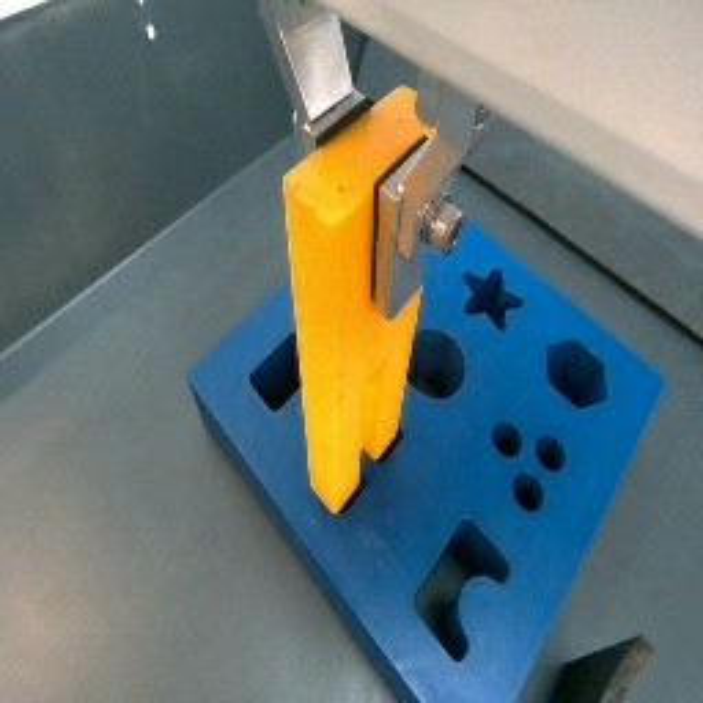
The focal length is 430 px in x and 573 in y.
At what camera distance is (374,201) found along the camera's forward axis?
11.8 cm

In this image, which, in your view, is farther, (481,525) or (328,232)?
(481,525)

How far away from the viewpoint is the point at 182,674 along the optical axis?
0.804ft

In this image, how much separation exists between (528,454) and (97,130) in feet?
1.20

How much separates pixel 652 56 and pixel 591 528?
0.766 ft

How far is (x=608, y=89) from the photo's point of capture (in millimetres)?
61

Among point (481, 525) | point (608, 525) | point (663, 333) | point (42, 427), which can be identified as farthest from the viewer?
point (663, 333)

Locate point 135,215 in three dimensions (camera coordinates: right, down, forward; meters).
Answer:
(-0.186, -0.091, 0.381)

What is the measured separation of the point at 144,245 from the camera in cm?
39.5

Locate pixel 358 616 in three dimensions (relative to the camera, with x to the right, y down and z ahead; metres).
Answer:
(0.007, 0.101, 0.217)

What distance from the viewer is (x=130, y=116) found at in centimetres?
35.2

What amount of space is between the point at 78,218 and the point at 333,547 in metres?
0.29

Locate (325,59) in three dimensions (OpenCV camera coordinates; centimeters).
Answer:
(-0.5, -6.1, 11.8)

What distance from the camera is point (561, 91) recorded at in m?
0.07

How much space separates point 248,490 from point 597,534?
0.24 m

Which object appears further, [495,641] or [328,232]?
[495,641]

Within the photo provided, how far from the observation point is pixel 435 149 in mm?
106

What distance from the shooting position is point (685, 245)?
1.170ft

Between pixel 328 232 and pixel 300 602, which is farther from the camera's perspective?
pixel 300 602

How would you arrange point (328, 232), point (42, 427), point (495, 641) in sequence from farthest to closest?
point (42, 427)
point (495, 641)
point (328, 232)

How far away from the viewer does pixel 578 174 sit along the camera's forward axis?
0.40 meters

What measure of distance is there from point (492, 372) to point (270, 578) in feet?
0.58

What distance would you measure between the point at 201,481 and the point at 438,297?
194 millimetres
